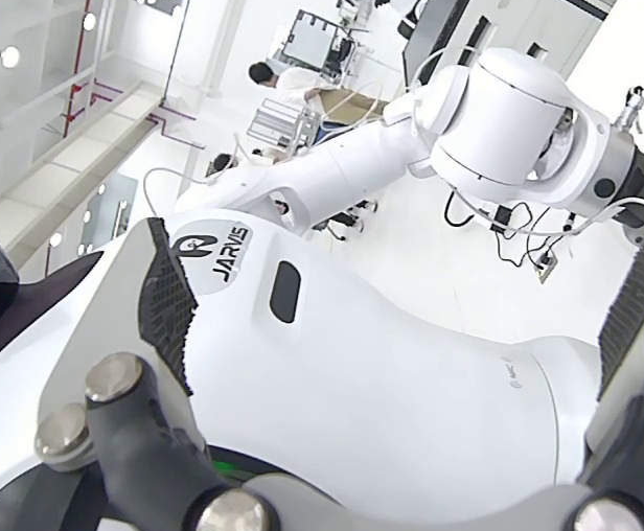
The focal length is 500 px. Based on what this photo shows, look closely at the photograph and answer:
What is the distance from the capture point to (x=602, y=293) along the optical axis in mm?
1519

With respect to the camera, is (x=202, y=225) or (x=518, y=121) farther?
(x=202, y=225)

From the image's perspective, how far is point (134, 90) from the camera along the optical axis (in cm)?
658.7

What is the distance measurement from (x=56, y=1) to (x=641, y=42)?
21.897 feet

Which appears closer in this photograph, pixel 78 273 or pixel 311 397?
pixel 311 397

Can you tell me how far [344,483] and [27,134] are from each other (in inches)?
276.76

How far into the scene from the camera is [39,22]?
18.381 feet

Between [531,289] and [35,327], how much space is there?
72.85 inches

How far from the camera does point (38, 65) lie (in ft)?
19.546

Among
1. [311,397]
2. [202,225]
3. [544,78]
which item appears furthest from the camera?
[202,225]

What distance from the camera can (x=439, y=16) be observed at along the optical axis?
3.405 ft

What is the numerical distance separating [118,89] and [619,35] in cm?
687.2

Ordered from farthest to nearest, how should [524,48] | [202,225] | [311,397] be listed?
[524,48] > [202,225] > [311,397]

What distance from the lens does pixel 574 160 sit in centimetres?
33.1

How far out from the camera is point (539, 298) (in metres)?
1.873

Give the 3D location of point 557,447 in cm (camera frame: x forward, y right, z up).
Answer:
(43.0, 19.9, -16.3)

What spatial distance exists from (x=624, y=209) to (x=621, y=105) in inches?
16.30

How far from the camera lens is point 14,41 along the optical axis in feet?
18.245

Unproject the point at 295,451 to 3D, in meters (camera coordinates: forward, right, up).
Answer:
(0.353, -0.019, -0.120)

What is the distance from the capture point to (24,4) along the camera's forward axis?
5.411 m

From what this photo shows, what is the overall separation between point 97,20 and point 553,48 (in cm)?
663.0

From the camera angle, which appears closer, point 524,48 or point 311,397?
point 311,397

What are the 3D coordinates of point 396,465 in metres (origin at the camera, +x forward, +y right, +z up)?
(0.385, 0.051, -0.147)
